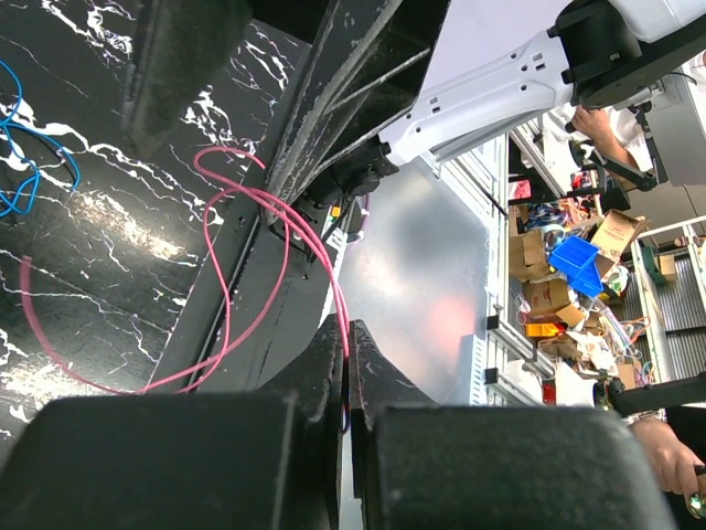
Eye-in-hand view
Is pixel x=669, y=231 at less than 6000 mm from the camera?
yep
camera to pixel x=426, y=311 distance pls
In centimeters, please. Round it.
approximately 72 cm
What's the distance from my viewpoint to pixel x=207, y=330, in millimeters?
approximately 442 mm
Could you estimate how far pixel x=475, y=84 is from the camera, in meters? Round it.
approximately 0.43 m
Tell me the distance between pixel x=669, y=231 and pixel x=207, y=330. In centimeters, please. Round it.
approximately 413 cm
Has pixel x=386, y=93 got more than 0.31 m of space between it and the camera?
nope
